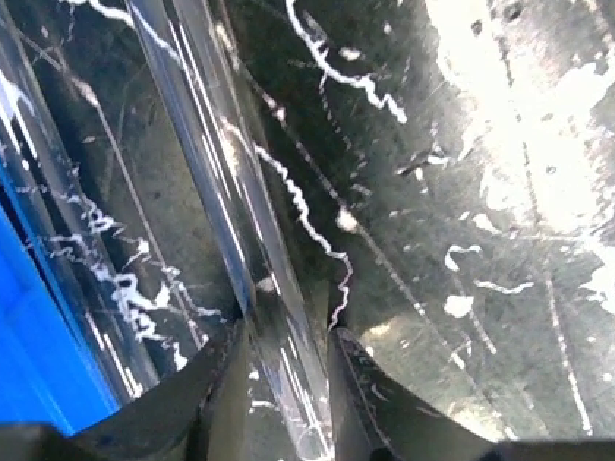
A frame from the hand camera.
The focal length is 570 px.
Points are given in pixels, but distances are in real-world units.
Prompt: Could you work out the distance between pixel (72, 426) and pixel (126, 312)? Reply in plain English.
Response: roughly 0.033 meters

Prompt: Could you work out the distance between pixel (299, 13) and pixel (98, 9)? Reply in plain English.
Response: roughly 0.042 meters

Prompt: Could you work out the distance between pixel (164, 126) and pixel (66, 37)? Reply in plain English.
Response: roughly 0.027 meters

